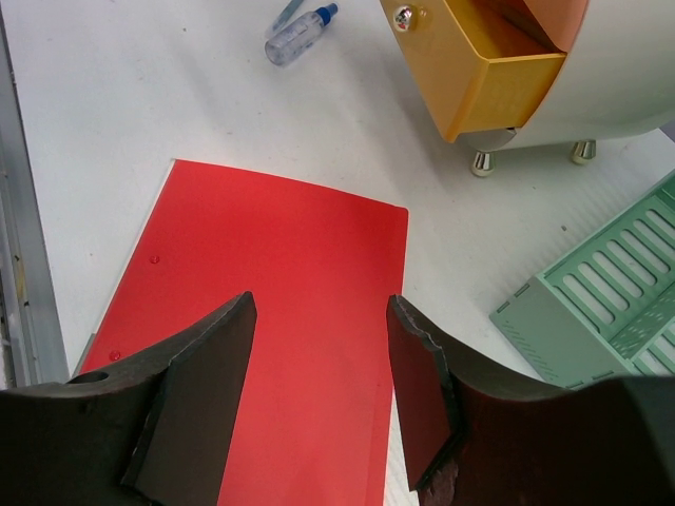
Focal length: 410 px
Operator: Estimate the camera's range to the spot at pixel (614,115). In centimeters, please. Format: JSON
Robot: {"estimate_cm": 36.5}
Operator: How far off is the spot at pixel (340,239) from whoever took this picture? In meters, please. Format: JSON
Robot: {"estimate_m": 0.399}
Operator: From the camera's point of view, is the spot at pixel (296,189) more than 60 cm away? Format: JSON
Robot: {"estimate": false}
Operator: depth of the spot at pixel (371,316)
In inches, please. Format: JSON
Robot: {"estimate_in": 14.4}
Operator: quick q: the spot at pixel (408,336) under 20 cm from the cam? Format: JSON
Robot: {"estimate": true}
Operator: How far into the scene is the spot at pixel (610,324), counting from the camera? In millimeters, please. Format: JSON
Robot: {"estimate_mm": 378}
